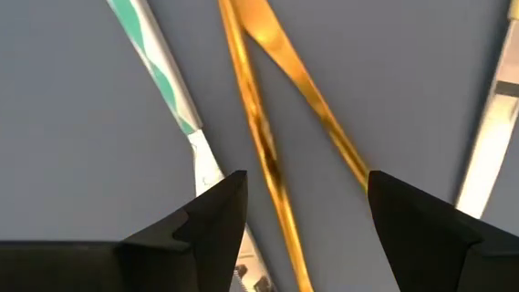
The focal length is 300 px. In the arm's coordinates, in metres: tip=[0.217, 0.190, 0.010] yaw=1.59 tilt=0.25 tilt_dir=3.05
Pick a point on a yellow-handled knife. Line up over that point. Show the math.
Yellow-handled knife: pixel (496, 119)
Going straight down, the gripper lands at: (302, 171)
Offset right in the picture ≈ 0.080 m
Offset up in the picture ≈ 0.021 m
Picture right, in the arm's axes = (cos(yaw), sin(yaw)) = (cos(1.59), sin(1.59)) = (-0.019, 1.000)
Picture up, in the arm's axes = (-sin(yaw), cos(yaw)) = (-1.000, -0.019)
Move = offset right × picture right + offset up × picture up = 0.080 × (-0.019, 1.000) + 0.021 × (-1.000, -0.019) = (-0.023, 0.080) m
Goal = tip + move = (0.217, 0.190) + (-0.023, 0.080) = (0.194, 0.270) m
Distance to move = √((-0.023)² + 0.080²) = 0.083 m
Lined up already (within 0.02 m)? 0.083 ≥ 0.02, so no
